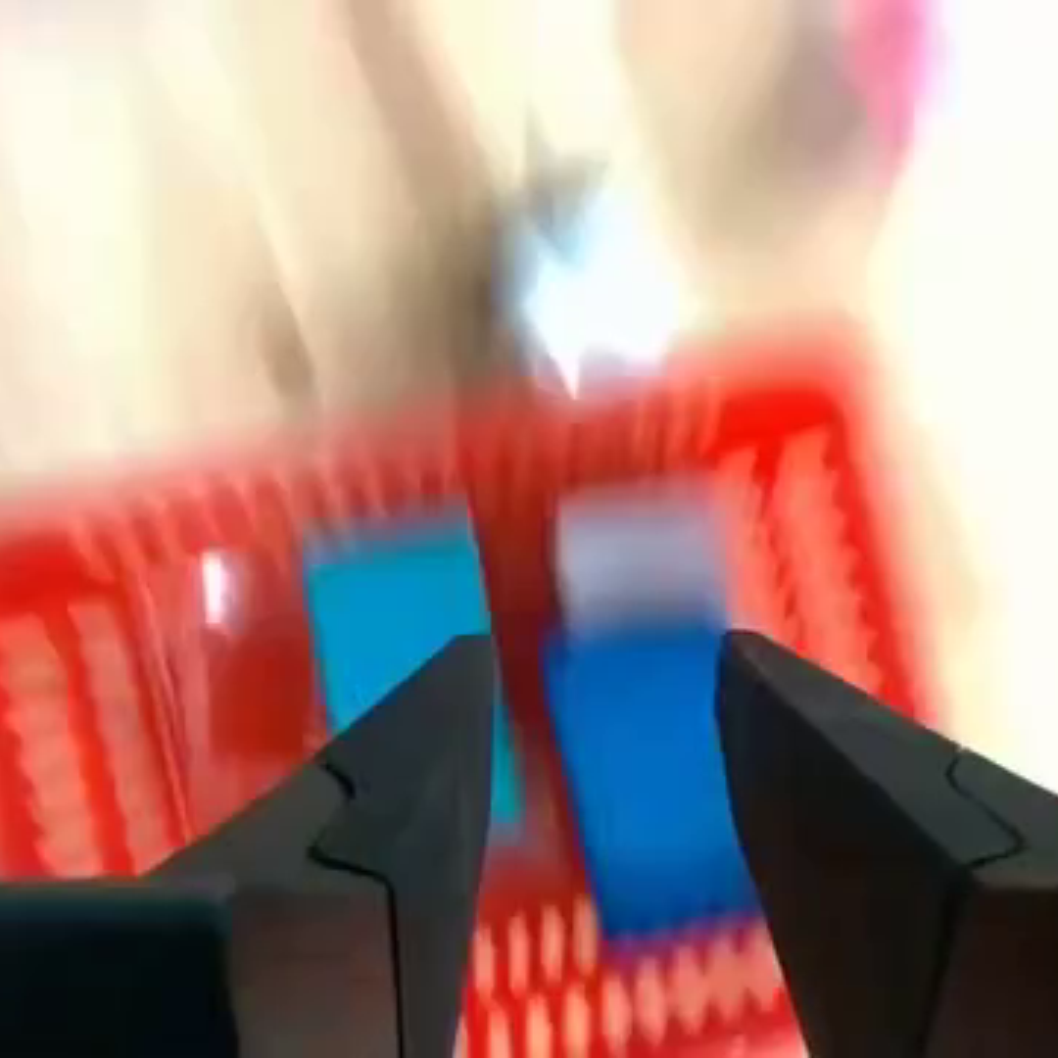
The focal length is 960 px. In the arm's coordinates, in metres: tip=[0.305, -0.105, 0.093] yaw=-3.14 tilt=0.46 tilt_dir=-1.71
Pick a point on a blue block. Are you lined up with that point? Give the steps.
Blue block: pixel (633, 674)
Spot straight below the gripper: (557, 650)
Error right in the image ≈ 0.015 m
Error up in the image ≈ -0.004 m
Image right, in the arm's axes = (cos(yaw), sin(yaw)) = (cos(-3.14), sin(-3.14)) = (-1.000, -0.002)
Image up, in the arm's axes = (-sin(yaw), cos(yaw)) = (0.002, -1.000)
Move = error right × image right + error up × image up = 0.015 × (-1.000, -0.002) + (-0.004) × (0.002, -1.000) = (-0.015, 0.004) m
Goal = tip + move = (0.305, -0.105) + (-0.015, 0.004) = (0.290, -0.101) m
Distance to move = √((-0.015)² + 0.004²) = 0.016 m
Lined up (within 0.02 m)? 0.016 < 0.02, so yes
